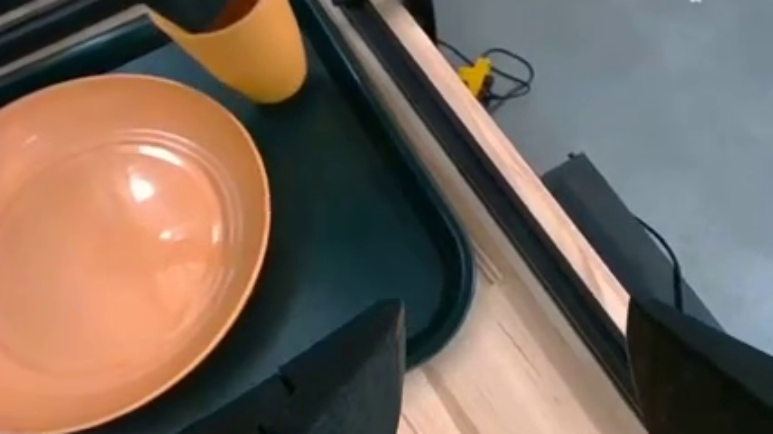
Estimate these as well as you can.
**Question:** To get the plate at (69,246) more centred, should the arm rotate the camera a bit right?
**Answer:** no

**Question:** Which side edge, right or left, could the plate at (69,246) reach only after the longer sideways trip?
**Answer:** right

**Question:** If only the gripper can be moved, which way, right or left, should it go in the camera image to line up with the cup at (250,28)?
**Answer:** left

